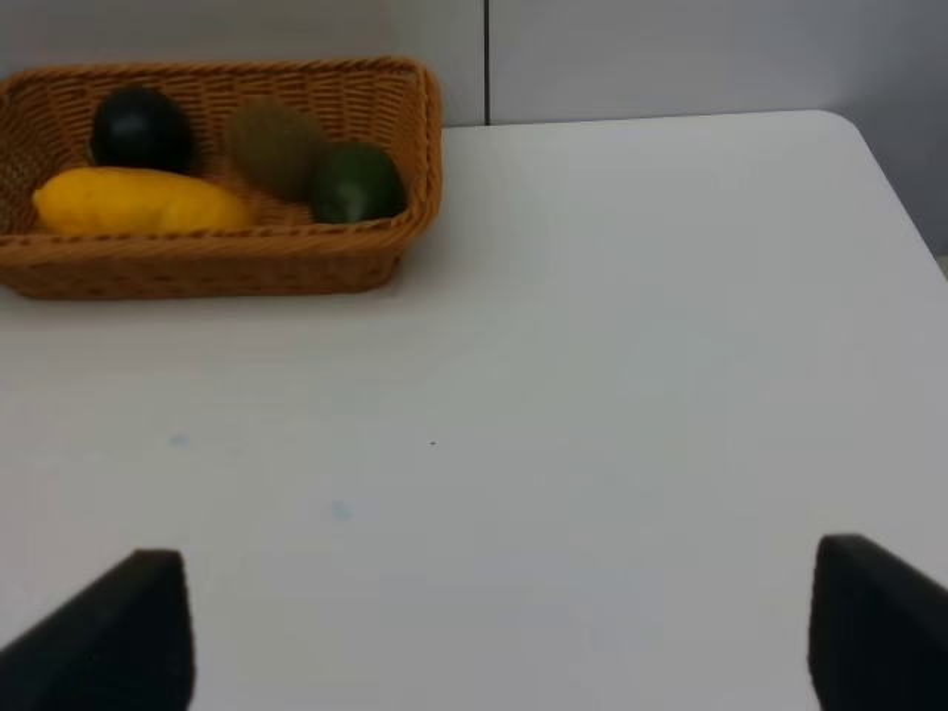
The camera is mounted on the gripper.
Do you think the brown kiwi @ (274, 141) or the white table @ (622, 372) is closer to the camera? the white table
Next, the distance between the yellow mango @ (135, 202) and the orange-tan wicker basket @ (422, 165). ~16 cm
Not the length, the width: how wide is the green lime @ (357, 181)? ~5 cm
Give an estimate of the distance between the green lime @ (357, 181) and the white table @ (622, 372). ~18 cm
